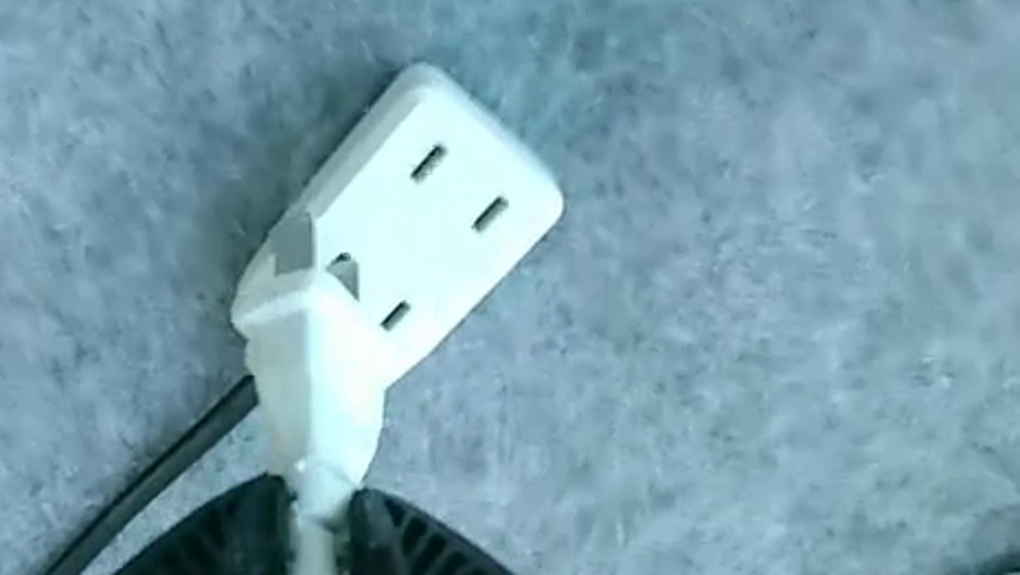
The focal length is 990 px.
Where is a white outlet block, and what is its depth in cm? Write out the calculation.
Location: (435, 200)
Opposite edges: (356, 272), (502, 126)
Size in pixels = √((502 - 356)² + (272 - 126)²) = 206 px
True size ≈ 3.0 cm
Depth = focal length × true size / size in pixels = 990 × 3.0 / 206 = 14.4 cm
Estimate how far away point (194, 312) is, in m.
0.169
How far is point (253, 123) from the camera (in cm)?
15.7
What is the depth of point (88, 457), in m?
0.179
